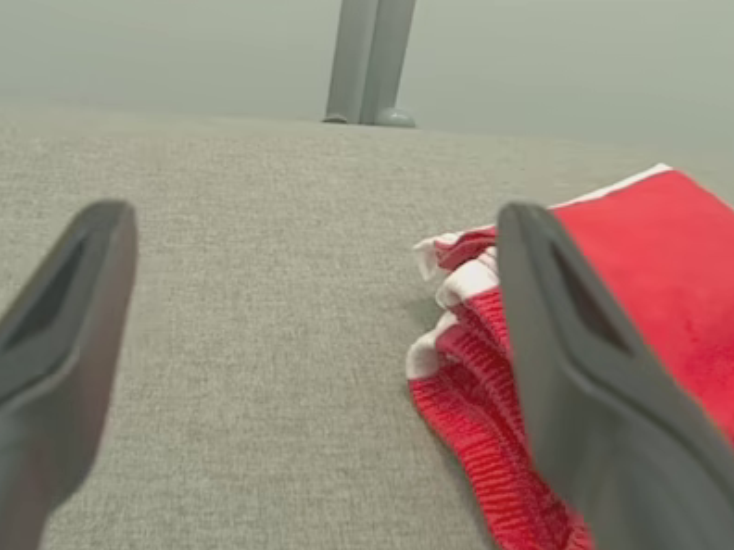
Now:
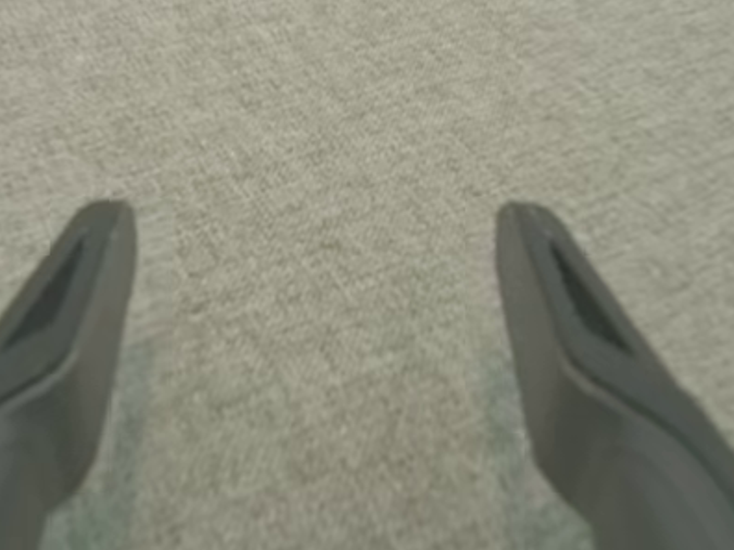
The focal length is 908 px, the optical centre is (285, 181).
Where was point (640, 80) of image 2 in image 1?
hidden
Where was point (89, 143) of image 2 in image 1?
[430, 330]
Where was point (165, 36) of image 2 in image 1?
hidden
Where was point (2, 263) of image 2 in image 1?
[391, 367]
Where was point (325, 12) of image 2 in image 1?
hidden
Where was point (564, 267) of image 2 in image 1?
on the gripper
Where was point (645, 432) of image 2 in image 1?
on the gripper
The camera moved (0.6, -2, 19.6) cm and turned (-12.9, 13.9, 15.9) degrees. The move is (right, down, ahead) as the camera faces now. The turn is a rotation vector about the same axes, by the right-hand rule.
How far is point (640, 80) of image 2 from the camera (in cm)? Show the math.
In image 1: hidden, so can't triangulate
Depth by eye ≈ 16.5 cm
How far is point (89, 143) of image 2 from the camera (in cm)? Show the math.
In image 1: (430, 330)
Lens distortion: small
Corrected for the turn = (430, 330) rotated by (12.9, -13.9, -15.9) degrees = (216, 111)
Shift in x = 216 − 89 = 127 px
Pixels from centre = 216 − 285 = -69 px
Depth = (focal length × move right − pixels from centre × move ahead) / shift = (908 × 0.6 − (-69) × 19.6) / 127 = (544.8 − (-1352.4)) / 127 = 1897.2 / 127 = 14.9 cm
